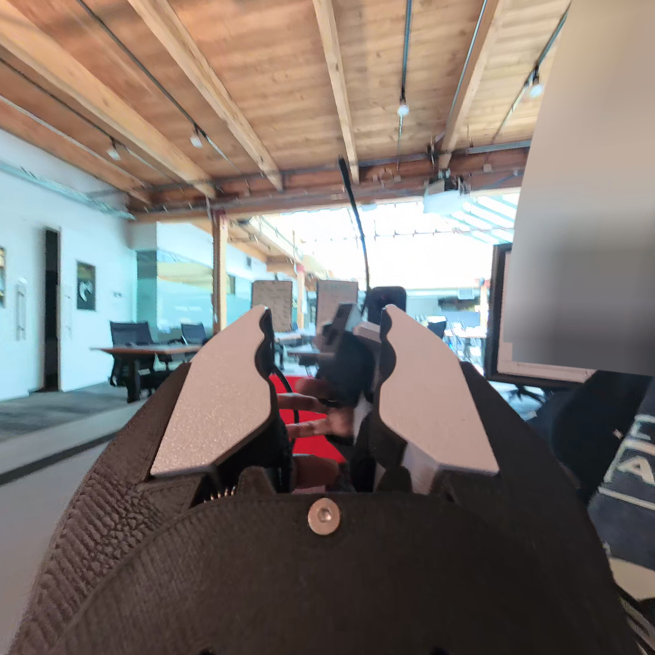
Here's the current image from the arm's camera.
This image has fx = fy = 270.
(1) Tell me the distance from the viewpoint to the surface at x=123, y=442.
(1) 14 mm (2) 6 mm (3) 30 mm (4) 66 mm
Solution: 4
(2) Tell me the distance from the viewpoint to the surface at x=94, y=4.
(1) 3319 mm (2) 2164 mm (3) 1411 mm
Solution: 2
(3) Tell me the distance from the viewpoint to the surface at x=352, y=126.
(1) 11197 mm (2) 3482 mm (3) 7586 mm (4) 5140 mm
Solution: 2
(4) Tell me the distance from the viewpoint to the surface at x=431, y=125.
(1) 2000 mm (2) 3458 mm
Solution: 2
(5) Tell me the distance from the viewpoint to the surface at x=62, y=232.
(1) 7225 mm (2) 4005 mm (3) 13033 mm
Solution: 2
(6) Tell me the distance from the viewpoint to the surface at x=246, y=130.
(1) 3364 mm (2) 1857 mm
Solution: 1
